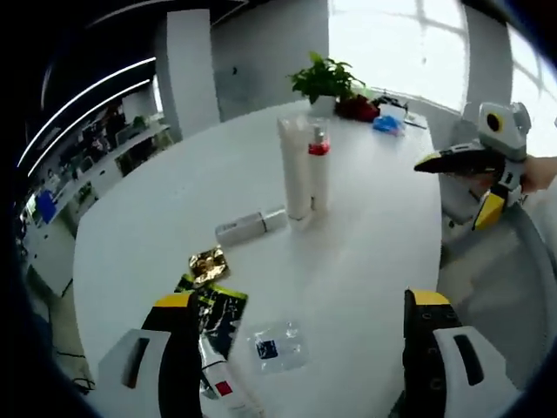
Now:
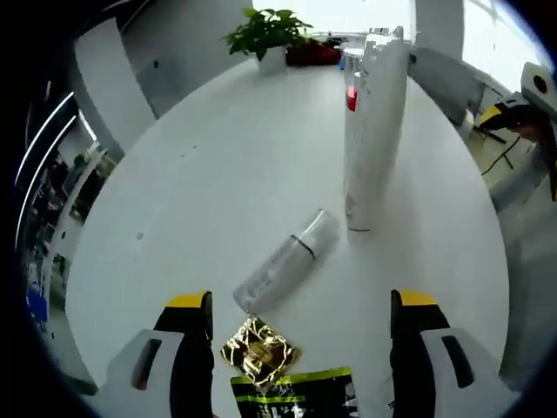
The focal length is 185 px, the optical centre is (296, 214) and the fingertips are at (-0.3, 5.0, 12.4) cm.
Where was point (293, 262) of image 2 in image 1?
[252, 224]
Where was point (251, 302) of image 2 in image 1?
[220, 235]
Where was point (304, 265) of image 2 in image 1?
[258, 231]
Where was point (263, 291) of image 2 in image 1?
[229, 230]
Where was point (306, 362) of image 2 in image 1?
[229, 282]
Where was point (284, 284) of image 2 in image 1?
[242, 233]
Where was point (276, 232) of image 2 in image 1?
[254, 207]
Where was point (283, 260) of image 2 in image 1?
[248, 222]
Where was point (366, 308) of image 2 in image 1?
[280, 268]
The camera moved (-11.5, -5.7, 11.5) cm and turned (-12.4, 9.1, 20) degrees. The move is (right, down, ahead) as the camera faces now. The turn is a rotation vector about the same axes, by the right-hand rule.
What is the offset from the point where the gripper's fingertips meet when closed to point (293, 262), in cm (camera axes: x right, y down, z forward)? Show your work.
In image 1: (252, 224)
Lens distortion: small
Without the rotation = (252, 224) rotated by (12.4, -9.1, -20) degrees = (219, 205)
Shift in x = 219 - 293 = -74 px
Pixels from centre = 219 - 296 = -77 px
Depth = (focal length · move right - pixels from centre · move ahead) / shift = (185 · (-11.5) - (-77) · 11.5) / (-74) = (-2127.5 - (-885.5)) / (-74) = -1242 / (-74) = 16.8 cm
Right of the camera = (x - centre x) · depth / focal length = (293 - 296) · 16.8 / 185 = -0.3 cm
Down from the camera = (y - centre y) · depth / focal length = (262 - 214) · 16.8 / 185 = 4.4 cm
Offset = (right, down, depth) - fingertips = (-0.3, 4.4, 16.8) - (-0.3, 5.0, 12.4) = (0.0, -0.6, 4.4) cm
Between the fingers? no
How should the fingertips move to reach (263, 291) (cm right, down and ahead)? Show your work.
In image 1: (229, 230)
Lens distortion: small
Without the rotation = (229, 230) rotated by (12.4, -9.1, -20) degrees = (198, 219)
Shift in y = 219 - 291 = -72 px
Pixels from centre = 219 - 214 = 5 px
Depth = (focal length · move down - pixels from centre · move ahead) / shift = (185 · (-5.7) - 5 · 11.5) / (-72) = (-1054.5 - 57.5) / (-72) = -1112 / (-72) = 15.4 cm
Right of the camera ≈ -3.0 cm
Down from the camera ≈ 6.9 cm
Offset = (right, down, depth) - fingertips = (-3.0, 6.9, 15.4) - (-0.3, 5.0, 12.4) = (-2.7, 1.9, 3.0) cm
Between the fingers? no
